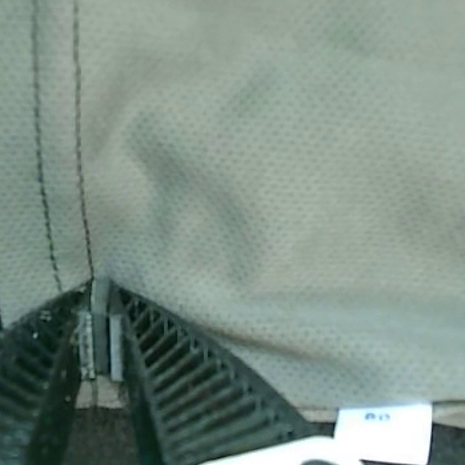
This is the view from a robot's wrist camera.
For a two-finger grasp, how wide is the small white tag?
0.6 inches
I'm curious how long the small white tag is.
1.0 inches
Depth reading at the small white tag?
6.0 inches
